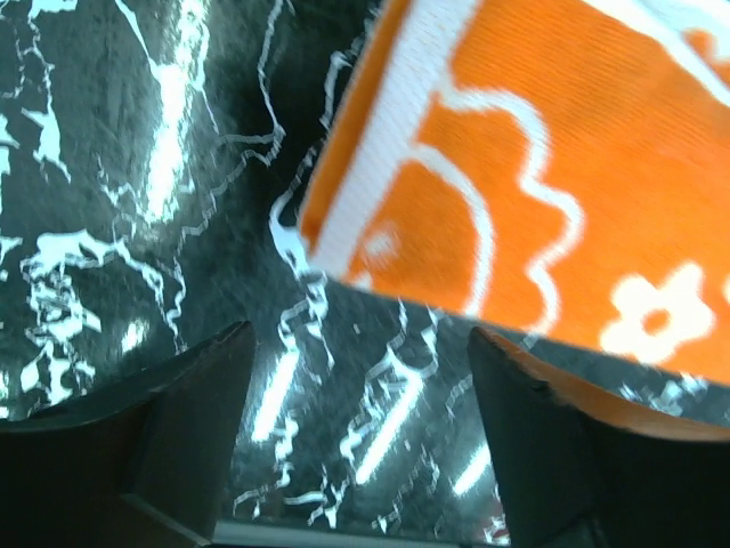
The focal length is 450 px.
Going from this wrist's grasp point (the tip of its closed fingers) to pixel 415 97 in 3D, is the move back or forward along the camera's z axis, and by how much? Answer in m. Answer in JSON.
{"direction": "back", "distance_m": 0.019}

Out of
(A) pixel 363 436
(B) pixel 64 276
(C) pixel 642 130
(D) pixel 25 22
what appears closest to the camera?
(D) pixel 25 22

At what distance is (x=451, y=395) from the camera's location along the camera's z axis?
219mm

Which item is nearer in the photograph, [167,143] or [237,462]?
[167,143]

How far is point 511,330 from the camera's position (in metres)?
0.201

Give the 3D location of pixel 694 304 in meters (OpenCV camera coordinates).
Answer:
(0.140, 0.011, 0.187)

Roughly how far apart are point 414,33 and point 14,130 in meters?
0.123

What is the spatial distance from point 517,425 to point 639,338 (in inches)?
4.92

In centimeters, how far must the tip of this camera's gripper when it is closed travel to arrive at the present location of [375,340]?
4.7

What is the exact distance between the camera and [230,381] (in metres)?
0.122

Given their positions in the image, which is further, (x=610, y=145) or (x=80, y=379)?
(x=80, y=379)

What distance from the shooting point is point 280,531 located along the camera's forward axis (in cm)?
26.4

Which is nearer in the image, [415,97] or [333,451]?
[415,97]

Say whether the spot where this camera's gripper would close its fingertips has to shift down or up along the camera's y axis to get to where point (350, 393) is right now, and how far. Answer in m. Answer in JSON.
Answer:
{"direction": "down", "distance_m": 0.035}

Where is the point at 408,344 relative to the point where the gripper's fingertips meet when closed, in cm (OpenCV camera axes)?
(2.1, 1.0, 4.9)

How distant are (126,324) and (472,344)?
0.440 feet

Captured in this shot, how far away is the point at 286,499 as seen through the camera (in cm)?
25.0

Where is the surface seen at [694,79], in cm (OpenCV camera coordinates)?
(10.2, -6.2, 13.7)

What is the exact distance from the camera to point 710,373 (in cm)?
21.2

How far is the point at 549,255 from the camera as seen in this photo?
0.168m

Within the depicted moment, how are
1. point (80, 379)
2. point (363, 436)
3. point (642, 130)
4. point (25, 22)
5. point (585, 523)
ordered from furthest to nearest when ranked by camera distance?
point (363, 436) → point (80, 379) → point (642, 130) → point (25, 22) → point (585, 523)

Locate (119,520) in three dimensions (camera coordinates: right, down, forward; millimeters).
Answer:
(-39, 38, 69)

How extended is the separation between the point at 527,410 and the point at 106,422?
3.12 inches

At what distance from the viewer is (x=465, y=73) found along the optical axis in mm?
129

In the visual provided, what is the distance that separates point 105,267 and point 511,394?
145 millimetres

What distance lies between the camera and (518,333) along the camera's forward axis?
0.667ft

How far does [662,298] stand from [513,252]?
7.3cm
